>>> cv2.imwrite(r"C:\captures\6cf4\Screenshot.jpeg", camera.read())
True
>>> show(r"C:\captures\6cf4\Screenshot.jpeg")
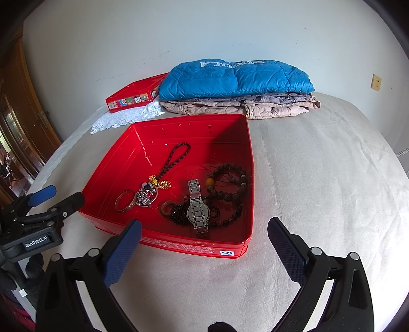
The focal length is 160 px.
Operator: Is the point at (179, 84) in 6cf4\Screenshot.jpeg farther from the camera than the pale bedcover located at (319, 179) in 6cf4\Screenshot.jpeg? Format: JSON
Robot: {"result": true}
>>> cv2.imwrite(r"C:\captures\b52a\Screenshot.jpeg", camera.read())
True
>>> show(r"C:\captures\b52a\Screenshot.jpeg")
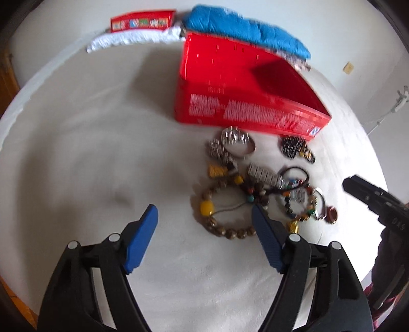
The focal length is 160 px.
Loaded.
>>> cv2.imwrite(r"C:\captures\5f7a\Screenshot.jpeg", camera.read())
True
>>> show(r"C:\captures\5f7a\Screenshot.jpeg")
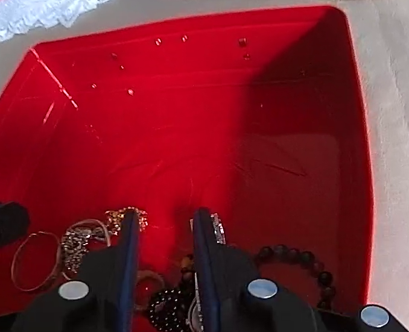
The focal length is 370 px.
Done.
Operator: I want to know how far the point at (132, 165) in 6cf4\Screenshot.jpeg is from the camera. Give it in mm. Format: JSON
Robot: {"result_mm": 320}
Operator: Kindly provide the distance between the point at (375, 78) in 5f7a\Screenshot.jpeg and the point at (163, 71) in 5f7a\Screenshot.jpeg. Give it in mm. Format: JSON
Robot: {"result_mm": 165}
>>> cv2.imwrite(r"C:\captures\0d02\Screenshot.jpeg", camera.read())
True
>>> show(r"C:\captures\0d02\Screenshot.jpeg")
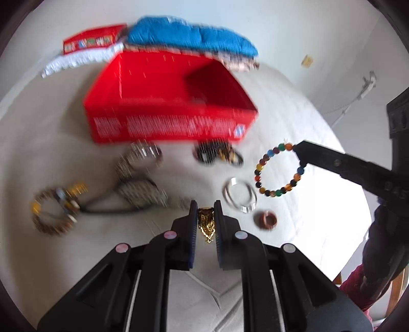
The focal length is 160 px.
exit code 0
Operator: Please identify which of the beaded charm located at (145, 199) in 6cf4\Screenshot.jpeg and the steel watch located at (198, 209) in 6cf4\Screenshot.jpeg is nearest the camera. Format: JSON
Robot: {"result": "steel watch"}
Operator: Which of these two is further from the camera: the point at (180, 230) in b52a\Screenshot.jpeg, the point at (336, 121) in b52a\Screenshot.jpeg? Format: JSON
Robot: {"result": "point at (336, 121) in b52a\\Screenshot.jpeg"}
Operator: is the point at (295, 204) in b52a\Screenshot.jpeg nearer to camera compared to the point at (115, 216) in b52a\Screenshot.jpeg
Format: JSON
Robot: {"result": false}
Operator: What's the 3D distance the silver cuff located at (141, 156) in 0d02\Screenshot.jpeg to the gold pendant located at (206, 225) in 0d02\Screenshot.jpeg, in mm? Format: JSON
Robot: {"result_mm": 133}
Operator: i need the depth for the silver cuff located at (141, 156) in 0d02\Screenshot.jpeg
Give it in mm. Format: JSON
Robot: {"result_mm": 199}
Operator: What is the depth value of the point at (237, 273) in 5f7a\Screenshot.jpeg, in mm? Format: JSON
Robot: {"result_mm": 89}
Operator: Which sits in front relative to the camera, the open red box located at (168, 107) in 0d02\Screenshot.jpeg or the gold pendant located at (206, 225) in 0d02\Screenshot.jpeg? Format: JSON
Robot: {"result": "gold pendant"}
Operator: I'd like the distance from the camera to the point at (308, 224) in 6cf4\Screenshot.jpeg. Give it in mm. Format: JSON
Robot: {"result_mm": 181}
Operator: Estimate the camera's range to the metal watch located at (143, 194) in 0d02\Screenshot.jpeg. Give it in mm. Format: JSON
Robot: {"result_mm": 168}
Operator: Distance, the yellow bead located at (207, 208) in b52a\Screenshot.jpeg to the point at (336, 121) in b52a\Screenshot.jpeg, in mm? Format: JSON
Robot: {"result_mm": 480}
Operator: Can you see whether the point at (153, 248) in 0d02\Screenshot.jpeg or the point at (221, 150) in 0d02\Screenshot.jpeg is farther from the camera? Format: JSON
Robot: {"result": "point at (221, 150) in 0d02\\Screenshot.jpeg"}
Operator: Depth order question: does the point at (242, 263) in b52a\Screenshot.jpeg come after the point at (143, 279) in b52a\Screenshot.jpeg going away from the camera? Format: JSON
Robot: {"result": true}
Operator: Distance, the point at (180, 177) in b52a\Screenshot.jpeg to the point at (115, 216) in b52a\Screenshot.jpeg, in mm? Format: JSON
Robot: {"result_mm": 81}
